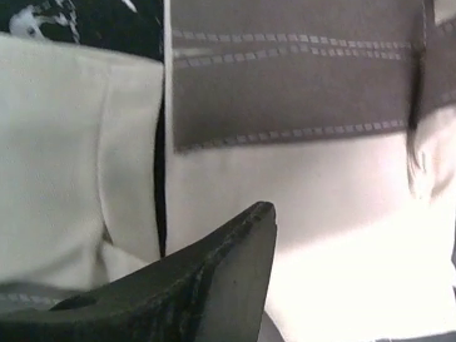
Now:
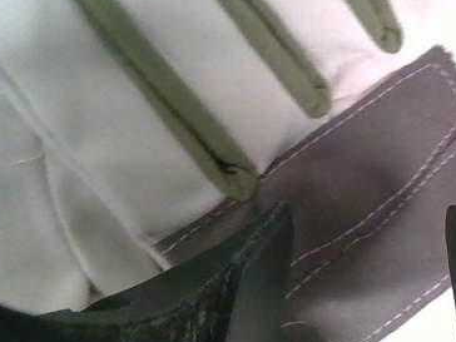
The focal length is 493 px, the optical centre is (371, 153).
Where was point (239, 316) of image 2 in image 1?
on the gripper
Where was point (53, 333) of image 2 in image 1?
on the gripper
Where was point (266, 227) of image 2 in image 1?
on the gripper
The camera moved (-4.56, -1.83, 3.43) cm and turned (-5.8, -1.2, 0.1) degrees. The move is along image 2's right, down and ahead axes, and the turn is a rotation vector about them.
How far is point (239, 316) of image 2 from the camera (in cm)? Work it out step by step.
Match in image 1: it moves with the camera, so can't triangulate
Depth ≈ 9.2 cm
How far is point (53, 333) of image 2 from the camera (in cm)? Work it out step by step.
Match in image 1: it moves with the camera, so can't triangulate
Depth ≈ 4.4 cm
